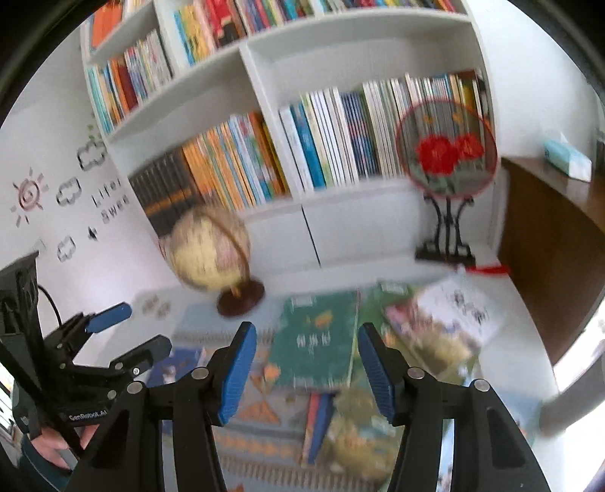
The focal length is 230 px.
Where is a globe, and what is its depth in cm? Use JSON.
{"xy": [208, 243], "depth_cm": 41.3}
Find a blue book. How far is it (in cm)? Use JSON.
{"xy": [297, 110], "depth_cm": 41.6}
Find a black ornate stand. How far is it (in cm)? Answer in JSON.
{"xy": [429, 251], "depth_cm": 50.2}
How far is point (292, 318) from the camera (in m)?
0.48
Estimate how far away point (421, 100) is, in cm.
35.5
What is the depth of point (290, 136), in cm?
45.4
